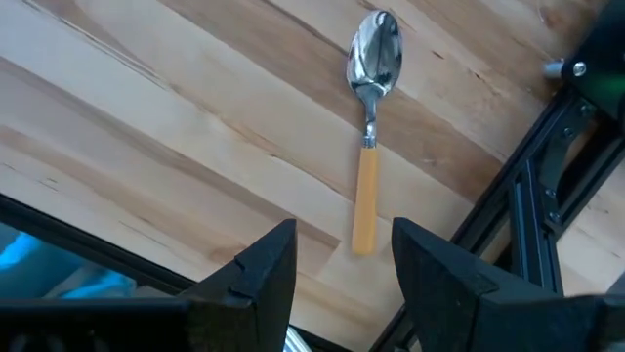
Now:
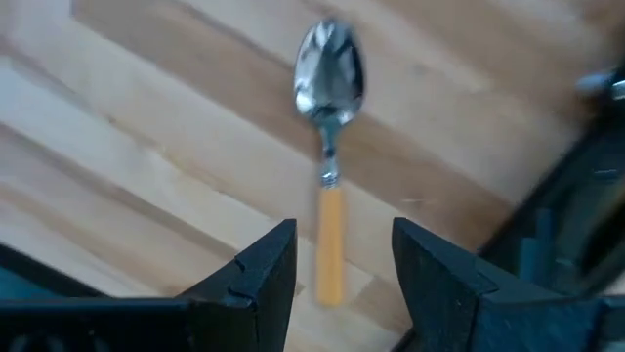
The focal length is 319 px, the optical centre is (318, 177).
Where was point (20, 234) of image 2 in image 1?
[68, 203]
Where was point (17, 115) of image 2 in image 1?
[84, 84]
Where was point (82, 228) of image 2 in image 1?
[135, 195]
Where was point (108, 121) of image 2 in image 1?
[175, 91]
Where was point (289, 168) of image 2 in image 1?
[334, 134]
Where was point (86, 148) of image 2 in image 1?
[150, 116]
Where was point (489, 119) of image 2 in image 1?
[486, 95]
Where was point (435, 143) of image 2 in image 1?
[447, 113]
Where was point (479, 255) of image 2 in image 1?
[479, 204]
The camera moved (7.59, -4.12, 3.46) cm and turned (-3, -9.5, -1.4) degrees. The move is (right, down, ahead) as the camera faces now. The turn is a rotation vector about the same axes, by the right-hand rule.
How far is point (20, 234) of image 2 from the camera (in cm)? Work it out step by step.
Match in image 1: (68, 203)
Lens distortion: small
Without the rotation = (68, 203) rotated by (3, 9.5, 1.4) degrees = (144, 180)
Shift in x = 144 - 20 = 124 px
Pixels from centre = 144 - 318 = -174 px
Depth = (focal length * move right - pixels from centre * move ahead) / shift = (319 * 7.59 - (-174) * 3.46) / 124 = (2421.21 - (-602.04)) / 124 = 3023.25 / 124 = 24.4 cm
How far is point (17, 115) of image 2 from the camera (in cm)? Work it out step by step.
Match in image 1: (84, 84)
Lens distortion: small
Without the rotation = (84, 84) rotated by (3, 9.5, 1.4) degrees = (156, 71)
Shift in x = 156 - 17 = 139 px
Pixels from centre = 156 - 318 = -162 px
Depth = (focal length * move right - pixels from centre * move ahead) / shift = (319 * 7.59 - (-162) * 3.46) / 139 = (2421.21 - (-560.52)) / 139 = 2981.73 / 139 = 21.5 cm
